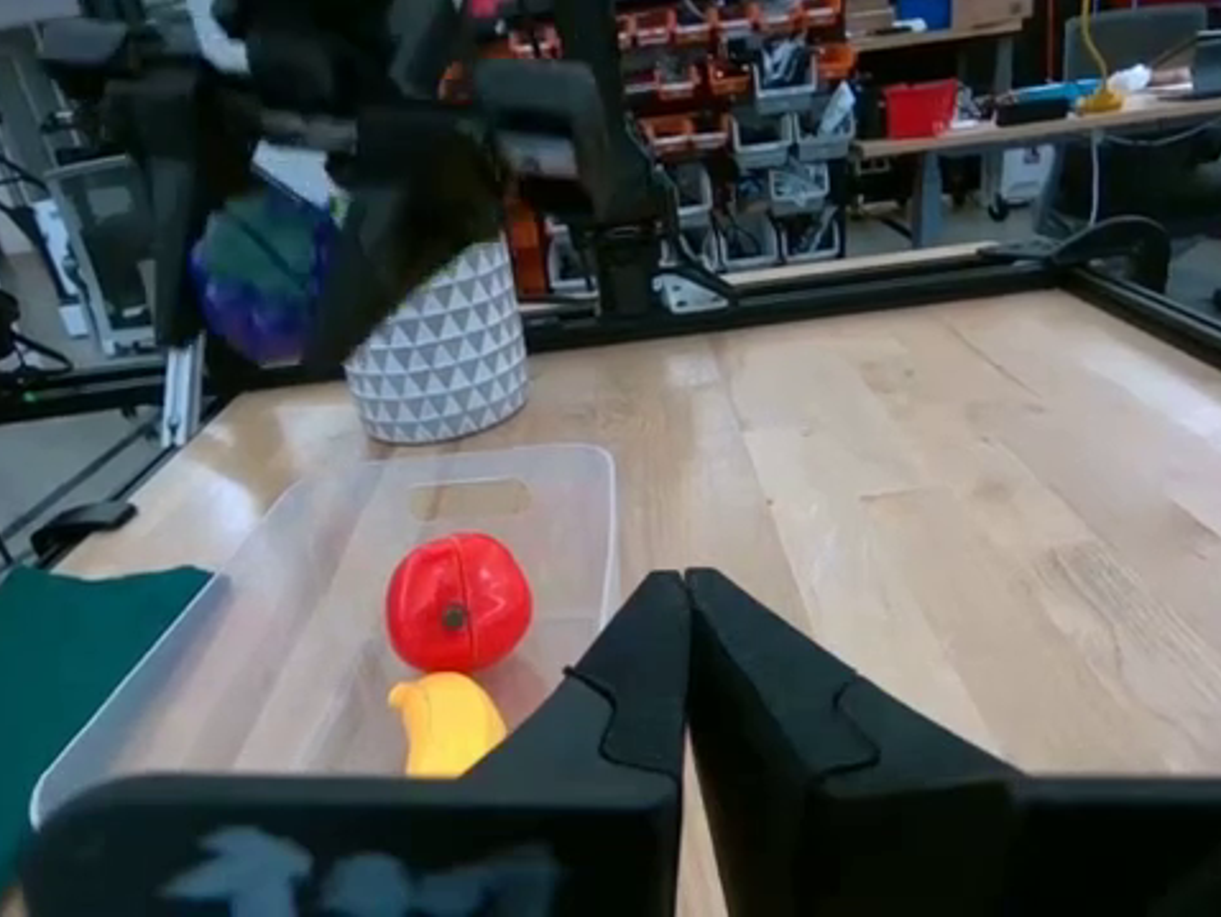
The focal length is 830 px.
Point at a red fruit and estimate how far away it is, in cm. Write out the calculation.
Pixel: (455, 596)
Edges: (386, 601), (530, 601)
Span in the image = 530 - 386 = 144 px
Real span ≈ 5.5 cm
Depth = focal length · real span / span in the image = 830 · 5.5 / 144 = 31.7 cm
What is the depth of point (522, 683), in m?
0.340
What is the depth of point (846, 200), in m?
2.249
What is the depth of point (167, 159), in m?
0.252
